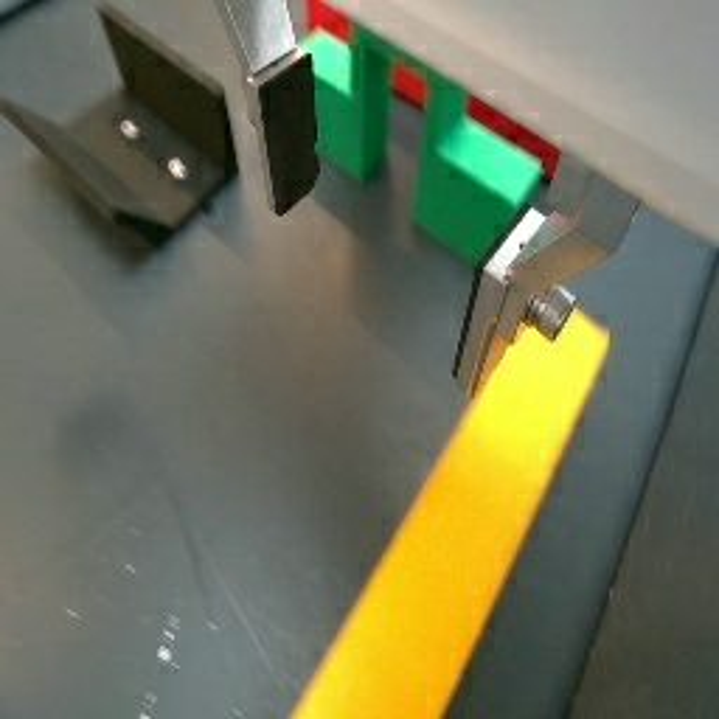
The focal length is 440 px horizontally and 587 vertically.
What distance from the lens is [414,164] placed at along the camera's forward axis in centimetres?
30.2

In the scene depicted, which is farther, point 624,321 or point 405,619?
point 624,321

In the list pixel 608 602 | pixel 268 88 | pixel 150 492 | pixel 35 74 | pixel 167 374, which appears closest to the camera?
pixel 268 88

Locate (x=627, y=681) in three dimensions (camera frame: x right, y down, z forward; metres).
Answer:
(0.101, 0.088, 0.158)

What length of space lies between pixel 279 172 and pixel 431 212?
0.419ft

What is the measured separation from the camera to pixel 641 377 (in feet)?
0.76

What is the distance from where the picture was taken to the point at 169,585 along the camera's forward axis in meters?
0.19

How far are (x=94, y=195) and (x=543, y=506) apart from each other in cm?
26.1

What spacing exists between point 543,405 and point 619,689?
82 millimetres

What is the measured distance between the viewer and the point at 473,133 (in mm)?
246

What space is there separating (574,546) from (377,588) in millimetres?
101

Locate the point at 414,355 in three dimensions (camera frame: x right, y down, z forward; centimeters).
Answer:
(3.4, -0.2, 23.8)

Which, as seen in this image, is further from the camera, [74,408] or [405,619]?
[74,408]

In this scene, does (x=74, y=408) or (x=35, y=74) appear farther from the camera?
(x=35, y=74)

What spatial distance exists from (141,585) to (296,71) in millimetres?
170

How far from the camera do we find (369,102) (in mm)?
265

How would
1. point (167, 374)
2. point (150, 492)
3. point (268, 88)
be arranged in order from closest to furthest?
1. point (268, 88)
2. point (150, 492)
3. point (167, 374)

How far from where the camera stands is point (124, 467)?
8.32 inches

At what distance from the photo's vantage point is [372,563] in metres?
0.19

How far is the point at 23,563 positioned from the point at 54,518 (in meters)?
0.02

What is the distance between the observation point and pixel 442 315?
249mm

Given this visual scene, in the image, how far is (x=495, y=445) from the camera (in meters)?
0.18

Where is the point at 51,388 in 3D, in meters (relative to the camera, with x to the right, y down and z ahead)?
(-0.158, 0.012, 0.229)
